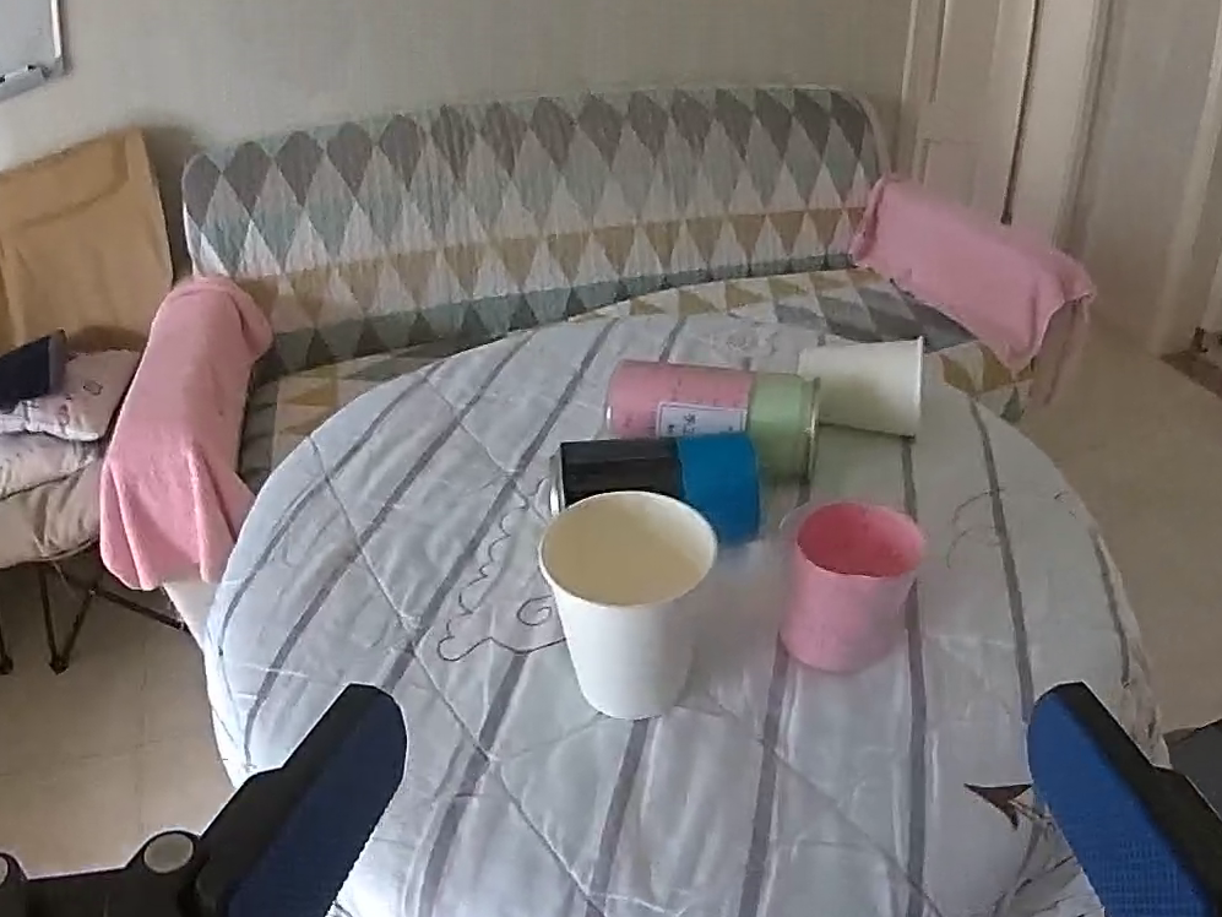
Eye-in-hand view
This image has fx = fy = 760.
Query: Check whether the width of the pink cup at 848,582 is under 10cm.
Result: yes
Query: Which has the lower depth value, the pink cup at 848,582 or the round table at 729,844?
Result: The round table sits closer.
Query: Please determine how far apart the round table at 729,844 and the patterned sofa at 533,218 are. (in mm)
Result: approx 1352mm
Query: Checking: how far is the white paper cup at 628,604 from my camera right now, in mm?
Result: 286mm from the camera.
